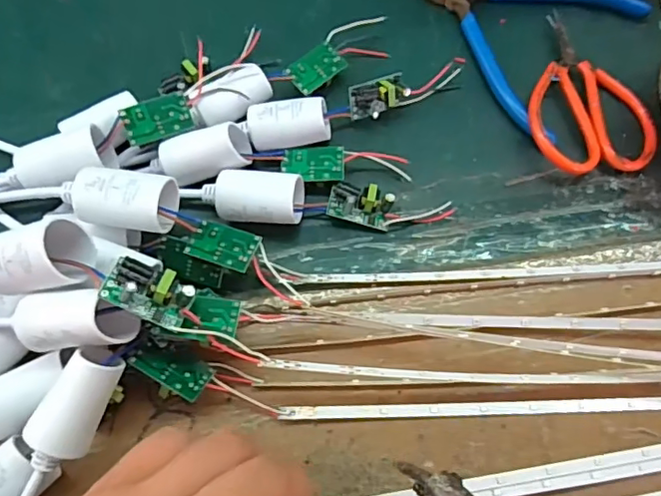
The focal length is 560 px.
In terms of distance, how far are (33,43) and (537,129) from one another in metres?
0.318

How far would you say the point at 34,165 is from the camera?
11.52 inches

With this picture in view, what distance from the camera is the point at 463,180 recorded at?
326 millimetres

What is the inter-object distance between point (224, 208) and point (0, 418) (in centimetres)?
14.2

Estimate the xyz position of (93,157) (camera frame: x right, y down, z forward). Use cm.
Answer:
(-11.9, -4.6, 29.0)

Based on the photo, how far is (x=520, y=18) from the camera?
0.368 meters

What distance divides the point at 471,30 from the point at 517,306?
0.600 feet

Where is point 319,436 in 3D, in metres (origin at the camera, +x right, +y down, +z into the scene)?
(-0.005, 0.093, 0.272)

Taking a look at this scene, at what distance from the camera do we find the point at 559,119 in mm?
345

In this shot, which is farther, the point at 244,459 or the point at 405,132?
the point at 405,132

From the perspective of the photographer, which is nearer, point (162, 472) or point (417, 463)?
point (162, 472)

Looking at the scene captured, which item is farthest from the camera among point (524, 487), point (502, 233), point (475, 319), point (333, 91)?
point (333, 91)

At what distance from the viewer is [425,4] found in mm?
373

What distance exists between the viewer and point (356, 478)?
0.265 meters

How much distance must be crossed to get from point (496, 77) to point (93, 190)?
9.46 inches

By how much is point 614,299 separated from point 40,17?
394 millimetres

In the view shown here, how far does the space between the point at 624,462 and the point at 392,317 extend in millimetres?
132

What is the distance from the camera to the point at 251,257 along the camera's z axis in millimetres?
276

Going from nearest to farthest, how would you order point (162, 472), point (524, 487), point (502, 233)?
point (162, 472) → point (524, 487) → point (502, 233)

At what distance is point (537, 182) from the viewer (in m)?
0.326

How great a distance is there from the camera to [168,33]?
36.7 cm

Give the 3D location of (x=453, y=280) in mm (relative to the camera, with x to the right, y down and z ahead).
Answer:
(67, 18, 296)

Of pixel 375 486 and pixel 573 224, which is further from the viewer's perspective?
pixel 573 224
